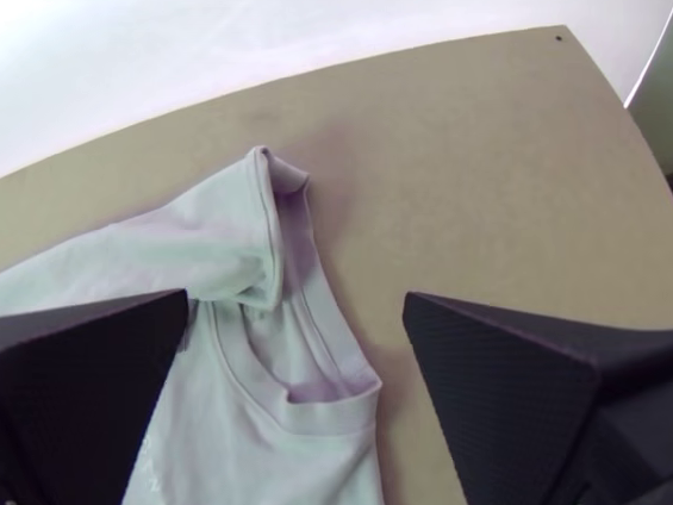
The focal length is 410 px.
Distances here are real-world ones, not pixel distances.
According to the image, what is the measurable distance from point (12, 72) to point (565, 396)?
0.459 metres

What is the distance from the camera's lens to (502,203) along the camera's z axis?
0.863 feet

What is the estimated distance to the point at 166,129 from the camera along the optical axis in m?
0.336

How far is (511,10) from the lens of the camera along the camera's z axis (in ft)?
1.124

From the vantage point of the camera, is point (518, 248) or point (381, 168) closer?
point (518, 248)

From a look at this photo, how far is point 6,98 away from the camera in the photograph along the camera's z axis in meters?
0.300

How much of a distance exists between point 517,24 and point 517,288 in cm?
30.1

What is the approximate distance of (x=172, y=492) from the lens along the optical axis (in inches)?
8.86

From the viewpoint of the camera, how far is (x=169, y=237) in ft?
0.916

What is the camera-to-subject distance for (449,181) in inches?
10.82

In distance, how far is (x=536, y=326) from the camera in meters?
0.068

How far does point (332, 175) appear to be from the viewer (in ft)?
0.955

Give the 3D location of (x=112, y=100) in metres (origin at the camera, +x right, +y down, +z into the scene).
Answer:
(-0.226, -0.150, 0.349)

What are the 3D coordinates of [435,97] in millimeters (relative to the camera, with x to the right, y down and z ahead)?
(81, -121, 301)

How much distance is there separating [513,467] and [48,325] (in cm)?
9.0

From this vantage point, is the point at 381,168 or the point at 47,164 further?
the point at 47,164

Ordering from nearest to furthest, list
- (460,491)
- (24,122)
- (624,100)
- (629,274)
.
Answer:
(460,491), (629,274), (24,122), (624,100)

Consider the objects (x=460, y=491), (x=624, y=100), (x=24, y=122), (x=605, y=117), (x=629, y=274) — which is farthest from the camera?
(x=624, y=100)

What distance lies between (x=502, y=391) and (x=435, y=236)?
0.650 feet

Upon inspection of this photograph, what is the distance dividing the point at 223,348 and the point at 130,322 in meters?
0.188

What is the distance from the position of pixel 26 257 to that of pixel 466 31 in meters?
0.499

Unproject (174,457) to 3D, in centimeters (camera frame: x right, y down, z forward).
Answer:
(-10.3, 14.1, 23.4)

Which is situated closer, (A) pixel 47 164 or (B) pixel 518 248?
(B) pixel 518 248
